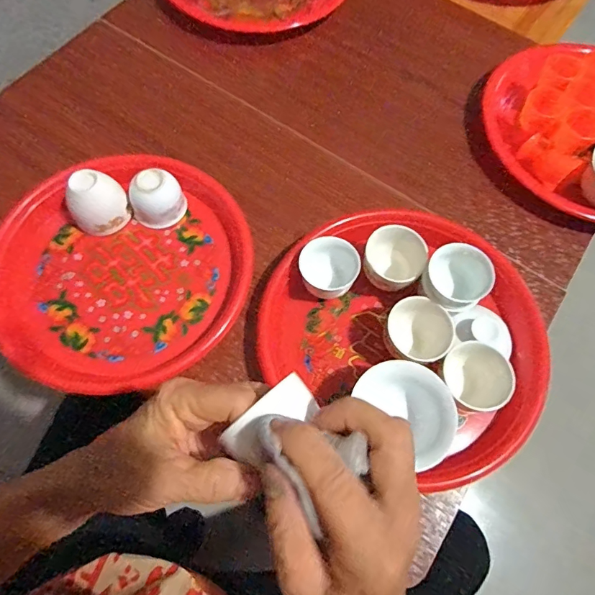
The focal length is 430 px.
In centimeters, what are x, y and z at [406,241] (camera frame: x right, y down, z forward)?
(10.8, -5.5, 42.7)

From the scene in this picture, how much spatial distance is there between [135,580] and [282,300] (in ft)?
0.906

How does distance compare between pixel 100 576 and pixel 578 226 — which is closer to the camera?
pixel 100 576

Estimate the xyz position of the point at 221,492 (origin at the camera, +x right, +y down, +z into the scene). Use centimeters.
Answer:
(-3.8, 9.9, 22.2)

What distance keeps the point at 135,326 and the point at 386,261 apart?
248 mm

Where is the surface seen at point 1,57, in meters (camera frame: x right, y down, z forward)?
(-0.454, -0.367, 0.668)

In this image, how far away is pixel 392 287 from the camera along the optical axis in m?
0.392

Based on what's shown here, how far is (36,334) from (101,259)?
9.0 centimetres

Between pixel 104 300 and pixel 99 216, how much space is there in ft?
0.264

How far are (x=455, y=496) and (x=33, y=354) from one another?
382mm

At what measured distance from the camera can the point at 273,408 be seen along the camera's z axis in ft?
0.753

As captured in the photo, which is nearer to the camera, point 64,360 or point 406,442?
point 406,442

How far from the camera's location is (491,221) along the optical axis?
1.545 feet

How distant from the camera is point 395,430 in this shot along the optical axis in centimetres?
20.1

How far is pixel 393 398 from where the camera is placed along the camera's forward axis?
348mm

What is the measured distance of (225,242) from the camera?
1.449 ft

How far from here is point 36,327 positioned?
40.0 centimetres

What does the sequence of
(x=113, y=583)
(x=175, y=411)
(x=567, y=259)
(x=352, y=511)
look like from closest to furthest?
(x=352, y=511), (x=175, y=411), (x=113, y=583), (x=567, y=259)

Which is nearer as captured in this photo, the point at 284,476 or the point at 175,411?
the point at 284,476

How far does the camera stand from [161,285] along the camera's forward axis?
0.422 meters

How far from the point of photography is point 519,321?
402 mm

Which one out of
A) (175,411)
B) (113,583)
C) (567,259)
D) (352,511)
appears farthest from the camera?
(567,259)

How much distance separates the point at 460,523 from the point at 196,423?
16.99 inches
